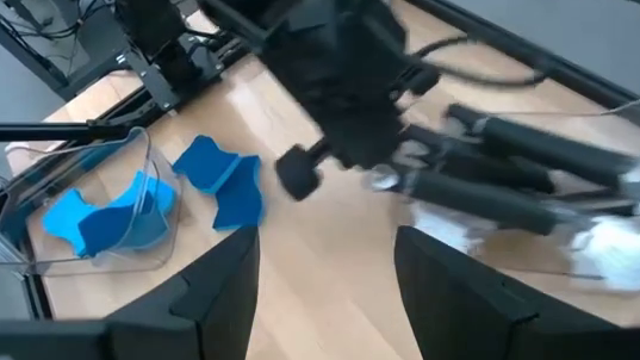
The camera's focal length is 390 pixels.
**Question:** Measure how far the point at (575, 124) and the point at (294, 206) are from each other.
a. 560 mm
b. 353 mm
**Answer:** b

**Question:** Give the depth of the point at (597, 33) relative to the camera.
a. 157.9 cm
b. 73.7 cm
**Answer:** a

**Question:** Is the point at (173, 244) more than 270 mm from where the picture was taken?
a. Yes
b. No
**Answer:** a

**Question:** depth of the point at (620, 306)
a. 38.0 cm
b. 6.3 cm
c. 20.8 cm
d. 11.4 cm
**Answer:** a

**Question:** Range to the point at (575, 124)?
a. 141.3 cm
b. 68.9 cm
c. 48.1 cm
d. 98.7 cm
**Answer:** c

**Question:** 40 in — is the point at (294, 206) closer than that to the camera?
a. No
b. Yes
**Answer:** b

